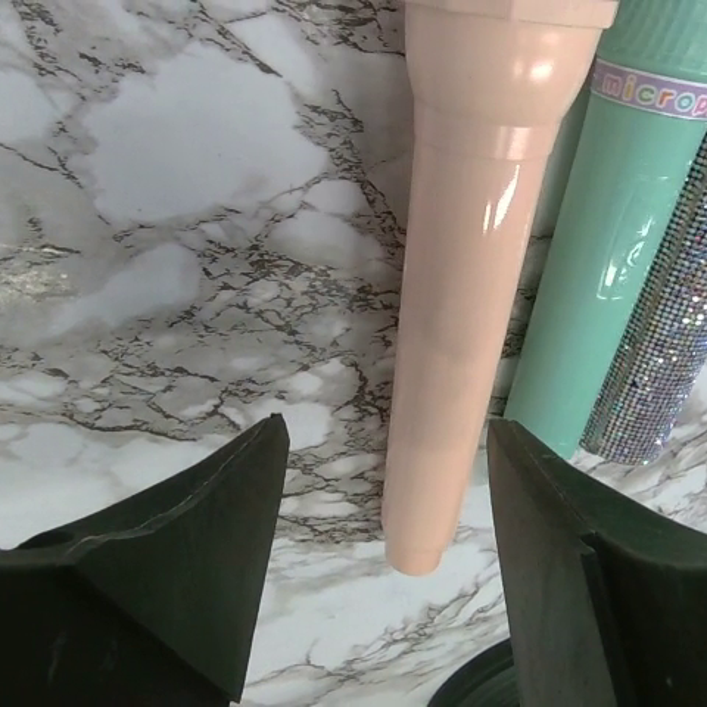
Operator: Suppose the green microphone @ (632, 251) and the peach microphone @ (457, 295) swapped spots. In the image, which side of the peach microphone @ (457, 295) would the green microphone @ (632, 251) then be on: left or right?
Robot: left
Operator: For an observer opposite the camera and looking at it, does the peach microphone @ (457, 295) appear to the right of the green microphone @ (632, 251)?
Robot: yes
